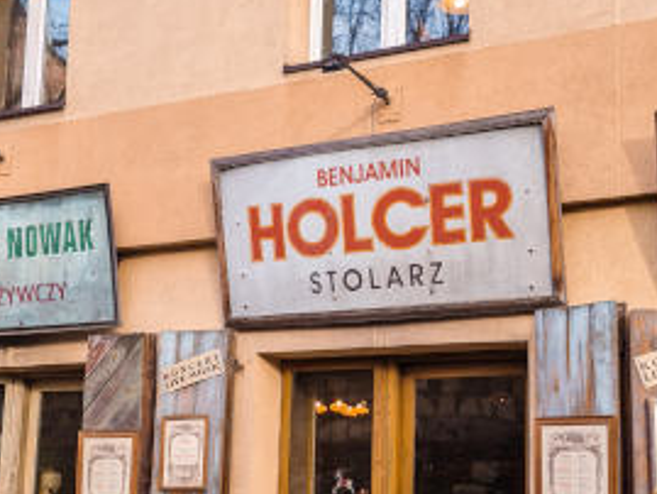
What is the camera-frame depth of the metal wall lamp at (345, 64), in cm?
581.2
